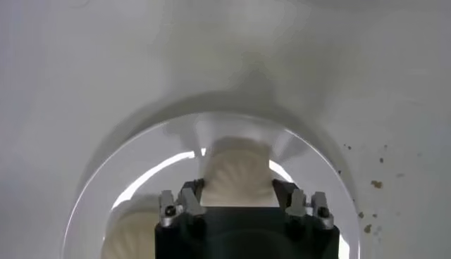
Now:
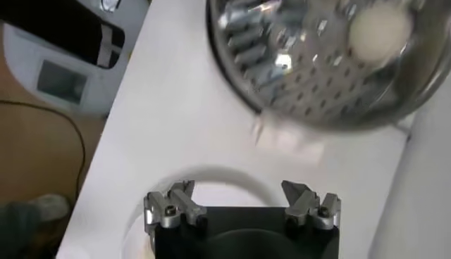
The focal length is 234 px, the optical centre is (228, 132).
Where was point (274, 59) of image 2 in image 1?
out of view
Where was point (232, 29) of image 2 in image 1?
out of view
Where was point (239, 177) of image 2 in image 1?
[248, 95]
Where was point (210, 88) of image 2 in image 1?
out of view
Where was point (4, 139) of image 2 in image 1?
out of view
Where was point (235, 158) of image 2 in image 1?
[233, 63]
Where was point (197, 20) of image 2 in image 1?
out of view
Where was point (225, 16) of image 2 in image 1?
out of view
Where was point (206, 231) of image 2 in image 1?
on the gripper
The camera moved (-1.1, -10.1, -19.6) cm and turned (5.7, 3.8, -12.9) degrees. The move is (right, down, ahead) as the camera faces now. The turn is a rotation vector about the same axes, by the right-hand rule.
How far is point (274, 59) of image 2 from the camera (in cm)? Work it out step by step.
Match in image 1: out of view, so can't triangulate
Estimated depth ≈ 31.5 cm
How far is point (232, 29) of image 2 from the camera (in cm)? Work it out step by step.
Match in image 1: out of view, so can't triangulate
Estimated depth ≈ 30.3 cm
